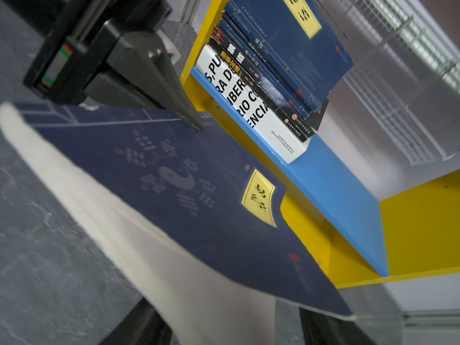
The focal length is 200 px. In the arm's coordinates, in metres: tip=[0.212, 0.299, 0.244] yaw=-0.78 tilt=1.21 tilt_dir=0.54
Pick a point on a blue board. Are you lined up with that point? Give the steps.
Blue board: at (318, 173)
Where the gripper would land if lowered vertically: (133, 314)
Gap right in the image ≈ 0.254 m
Gap up in the image ≈ 0.215 m
Image right, in the arm's axes = (cos(yaw), sin(yaw)) = (cos(-0.78), sin(-0.78)) = (0.711, -0.703)
Image up, in the arm's axes = (-sin(yaw), cos(yaw)) = (0.703, 0.711)
Move = gap right * image right + gap up * image up = 0.254 * (0.711, -0.703) + 0.215 * (0.703, 0.711) = (0.332, -0.026) m
New position = tip + move = (0.212, 0.299) + (0.332, -0.026) = (0.544, 0.273) m
Distance to move = sqrt(0.332^2 + (-0.026)^2) = 0.333 m
Lined up (within 0.02 m)? 0.333 >= 0.02, so no
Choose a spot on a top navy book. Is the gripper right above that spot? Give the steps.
Top navy book: at (287, 28)
Where the gripper would land if lowered vertically: (133, 314)
Gap right in the image ≈ 0.070 m
Gap up in the image ≈ 0.319 m
Image right, in the arm's axes = (cos(yaw), sin(yaw)) = (cos(-0.78), sin(-0.78)) = (0.711, -0.703)
Image up, in the arm's axes = (-sin(yaw), cos(yaw)) = (0.703, 0.711)
Move = gap right * image right + gap up * image up = 0.070 * (0.711, -0.703) + 0.319 * (0.703, 0.711) = (0.274, 0.178) m
New position = tip + move = (0.212, 0.299) + (0.274, 0.178) = (0.486, 0.477) m
Distance to move = sqrt(0.274^2 + 0.178^2) = 0.327 m
Lined up (within 0.02 m)? 0.327 >= 0.02, so no
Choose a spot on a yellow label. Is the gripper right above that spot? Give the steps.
Yellow label: at (304, 19)
Where the gripper would land if lowered vertically: (133, 314)
Gap right in the image ≈ 0.094 m
Gap up in the image ≈ 0.342 m
Image right, in the arm's axes = (cos(yaw), sin(yaw)) = (cos(-0.78), sin(-0.78)) = (0.711, -0.703)
Image up, in the arm's axes = (-sin(yaw), cos(yaw)) = (0.703, 0.711)
Move = gap right * image right + gap up * image up = 0.094 * (0.711, -0.703) + 0.342 * (0.703, 0.711) = (0.307, 0.177) m
New position = tip + move = (0.212, 0.299) + (0.307, 0.177) = (0.519, 0.476) m
Distance to move = sqrt(0.307^2 + 0.177^2) = 0.354 m
Lined up (within 0.02 m)? 0.354 >= 0.02, so no
